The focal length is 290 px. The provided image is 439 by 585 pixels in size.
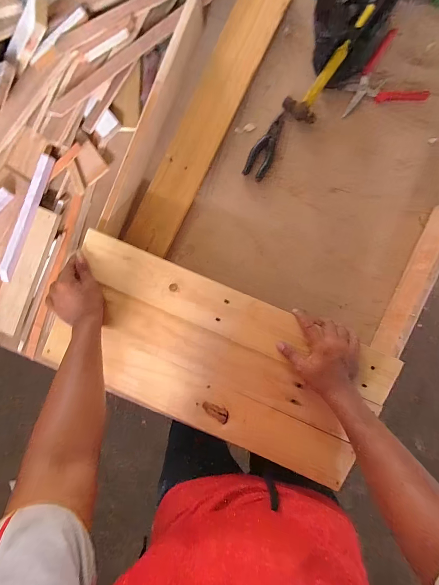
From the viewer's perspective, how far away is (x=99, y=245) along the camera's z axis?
0.545m

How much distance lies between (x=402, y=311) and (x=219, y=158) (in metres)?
0.511

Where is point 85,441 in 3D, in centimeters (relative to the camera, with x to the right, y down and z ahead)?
(-18.6, 20.6, 39.3)

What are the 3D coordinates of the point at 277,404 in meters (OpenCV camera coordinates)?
(0.113, 0.221, 0.570)

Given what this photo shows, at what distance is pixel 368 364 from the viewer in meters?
0.545

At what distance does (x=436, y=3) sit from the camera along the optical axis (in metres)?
0.583

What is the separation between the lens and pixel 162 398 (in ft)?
1.879

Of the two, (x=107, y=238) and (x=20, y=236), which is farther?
(x=20, y=236)

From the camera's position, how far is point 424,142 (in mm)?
615

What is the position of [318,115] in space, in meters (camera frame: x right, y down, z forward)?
(0.212, -0.382, 0.628)

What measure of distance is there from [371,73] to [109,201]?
0.604 m

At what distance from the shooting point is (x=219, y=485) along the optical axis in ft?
1.803

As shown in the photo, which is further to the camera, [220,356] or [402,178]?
[402,178]

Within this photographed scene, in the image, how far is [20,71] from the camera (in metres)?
0.559

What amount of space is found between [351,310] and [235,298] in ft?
0.881

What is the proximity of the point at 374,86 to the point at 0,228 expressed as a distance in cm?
85.0

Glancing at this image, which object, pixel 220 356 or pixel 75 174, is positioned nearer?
pixel 220 356

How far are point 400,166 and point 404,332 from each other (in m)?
0.355

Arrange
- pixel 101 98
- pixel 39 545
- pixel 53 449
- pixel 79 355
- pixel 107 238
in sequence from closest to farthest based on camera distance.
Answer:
1. pixel 39 545
2. pixel 53 449
3. pixel 79 355
4. pixel 107 238
5. pixel 101 98

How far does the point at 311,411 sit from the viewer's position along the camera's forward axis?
0.559 metres

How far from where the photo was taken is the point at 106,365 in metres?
0.562

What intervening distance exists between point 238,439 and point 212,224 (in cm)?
45.1

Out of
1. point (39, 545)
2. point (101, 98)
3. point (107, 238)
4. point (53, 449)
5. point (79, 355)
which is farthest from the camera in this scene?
point (101, 98)
